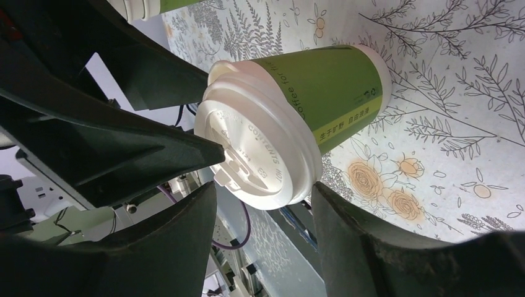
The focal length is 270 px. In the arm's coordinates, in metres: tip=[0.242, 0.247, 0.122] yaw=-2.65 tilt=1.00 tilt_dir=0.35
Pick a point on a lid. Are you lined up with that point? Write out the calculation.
Lid: pixel (236, 123)
Going straight down, the gripper lands at: (271, 180)
Error right in the picture ≈ -0.021 m
Error up in the picture ≈ 0.031 m
Picture right, in the arm's axes = (cos(yaw), sin(yaw)) = (cos(-2.65), sin(-2.65)) = (-0.882, -0.472)
Picture up, in the arm's axes = (-sin(yaw), cos(yaw)) = (0.472, -0.882)
Move = error right × picture right + error up × picture up = -0.021 × (-0.882, -0.472) + 0.031 × (0.472, -0.882) = (0.033, -0.017) m
Target = tip + move = (0.242, 0.247) + (0.033, -0.017) = (0.275, 0.230) m
Length of the move = √(0.033² + (-0.017)²) = 0.037 m
Lined up (within 0.02 m)? 0.037 ≥ 0.02, so no
